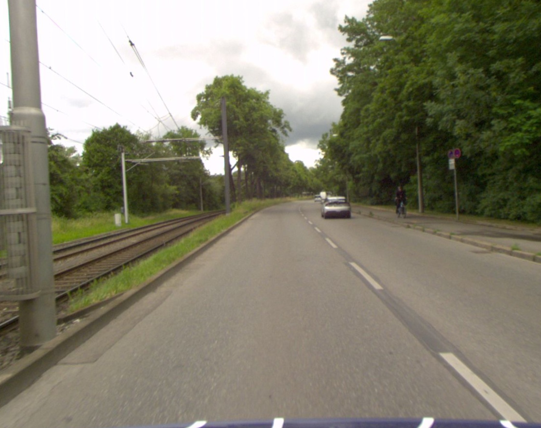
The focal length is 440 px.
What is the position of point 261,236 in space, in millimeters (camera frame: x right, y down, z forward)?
(-343, 923, 18760)

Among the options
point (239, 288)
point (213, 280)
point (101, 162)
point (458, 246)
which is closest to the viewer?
point (239, 288)

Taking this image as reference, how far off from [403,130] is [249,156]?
32.4 m

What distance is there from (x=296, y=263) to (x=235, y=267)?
202cm

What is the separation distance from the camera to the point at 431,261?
11.2m

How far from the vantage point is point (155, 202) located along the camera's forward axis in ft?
198

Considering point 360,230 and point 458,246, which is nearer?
point 458,246

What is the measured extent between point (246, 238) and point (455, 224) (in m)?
9.96

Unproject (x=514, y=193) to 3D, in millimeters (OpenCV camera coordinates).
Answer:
(9209, -756, 16431)

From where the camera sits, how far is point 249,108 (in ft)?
140

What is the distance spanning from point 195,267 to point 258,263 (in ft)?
5.07

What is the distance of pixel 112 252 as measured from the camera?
20.5m

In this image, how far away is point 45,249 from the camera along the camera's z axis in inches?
220

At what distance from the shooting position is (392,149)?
21897 millimetres

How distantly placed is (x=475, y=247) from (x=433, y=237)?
3.37 m

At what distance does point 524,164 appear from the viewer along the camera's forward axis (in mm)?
14529

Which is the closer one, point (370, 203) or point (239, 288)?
point (239, 288)

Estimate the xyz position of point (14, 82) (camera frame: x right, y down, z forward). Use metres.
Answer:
(-3.04, -1.57, 5.28)

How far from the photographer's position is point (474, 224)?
19.0 meters

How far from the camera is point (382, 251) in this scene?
13685 millimetres

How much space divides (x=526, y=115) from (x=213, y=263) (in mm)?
10452

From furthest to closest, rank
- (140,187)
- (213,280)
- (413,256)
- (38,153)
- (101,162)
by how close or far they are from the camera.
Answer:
(140,187) → (101,162) → (413,256) → (213,280) → (38,153)
